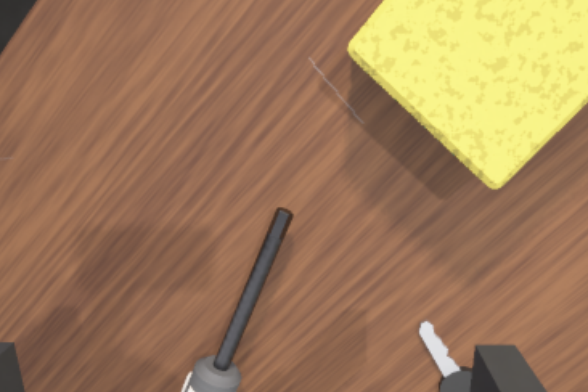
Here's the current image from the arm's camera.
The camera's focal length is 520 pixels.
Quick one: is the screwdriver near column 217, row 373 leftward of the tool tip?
Yes.
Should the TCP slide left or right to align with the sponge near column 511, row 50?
right
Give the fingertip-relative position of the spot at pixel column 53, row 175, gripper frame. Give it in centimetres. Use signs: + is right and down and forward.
(-9, -3, +9)
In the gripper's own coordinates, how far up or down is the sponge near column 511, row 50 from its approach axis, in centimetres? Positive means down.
-7
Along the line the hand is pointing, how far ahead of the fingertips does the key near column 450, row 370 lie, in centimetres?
8
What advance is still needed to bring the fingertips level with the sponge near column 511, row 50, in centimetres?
5
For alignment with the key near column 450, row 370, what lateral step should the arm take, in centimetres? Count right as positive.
+7
